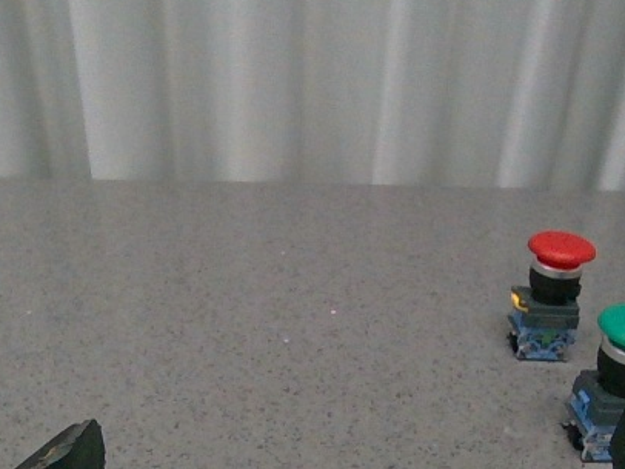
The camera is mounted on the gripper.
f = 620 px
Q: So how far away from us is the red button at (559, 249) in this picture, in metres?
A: Depth: 0.353 m.
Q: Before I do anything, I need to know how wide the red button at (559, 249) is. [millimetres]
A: Looks like 35 mm.
